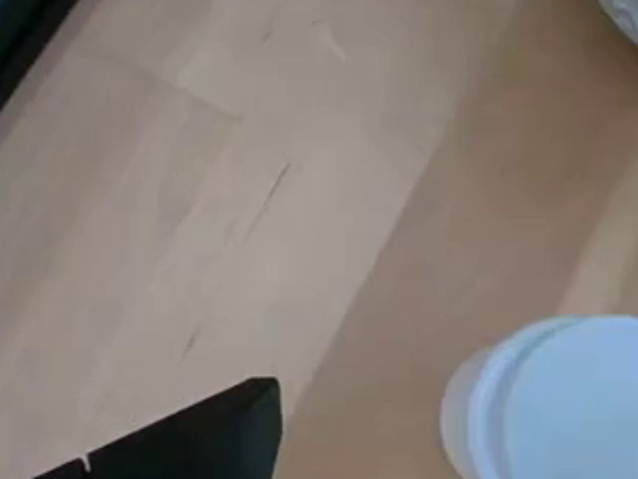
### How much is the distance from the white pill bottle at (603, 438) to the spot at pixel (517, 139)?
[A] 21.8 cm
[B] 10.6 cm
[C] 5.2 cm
B

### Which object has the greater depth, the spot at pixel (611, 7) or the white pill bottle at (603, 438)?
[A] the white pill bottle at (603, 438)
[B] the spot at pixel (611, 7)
B

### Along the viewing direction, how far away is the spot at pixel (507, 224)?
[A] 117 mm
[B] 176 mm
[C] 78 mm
B

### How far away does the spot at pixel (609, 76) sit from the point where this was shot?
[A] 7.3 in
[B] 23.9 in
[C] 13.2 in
A

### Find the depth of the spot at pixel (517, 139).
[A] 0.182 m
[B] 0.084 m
A

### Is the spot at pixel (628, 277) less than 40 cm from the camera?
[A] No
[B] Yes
B

